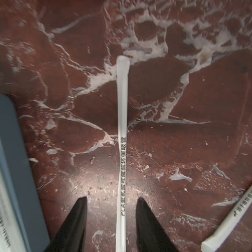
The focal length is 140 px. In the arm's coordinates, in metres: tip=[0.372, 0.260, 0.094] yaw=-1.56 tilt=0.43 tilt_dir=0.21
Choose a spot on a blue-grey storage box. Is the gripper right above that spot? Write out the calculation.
Blue-grey storage box: pixel (14, 139)
Going straight down, the gripper lands at: (116, 165)
Error right in the image: about -0.121 m
Error up in the image: about 0.028 m
Image right, in the arm's axes = (cos(yaw), sin(yaw)) = (cos(-1.56), sin(-1.56)) = (0.011, -1.000)
Image up, in the arm's axes = (-sin(yaw), cos(yaw)) = (1.000, 0.011)
Move = error right * image right + error up * image up = -0.121 * (0.011, -1.000) + 0.028 * (1.000, 0.011) = (0.027, 0.121) m
Goal = tip + move = (0.372, 0.260) + (0.027, 0.121) = (0.399, 0.381) m
Length of the move = sqrt(0.027^2 + 0.121^2) = 0.124 m
Lined up (within 0.02 m)? 0.124 >= 0.02, so no
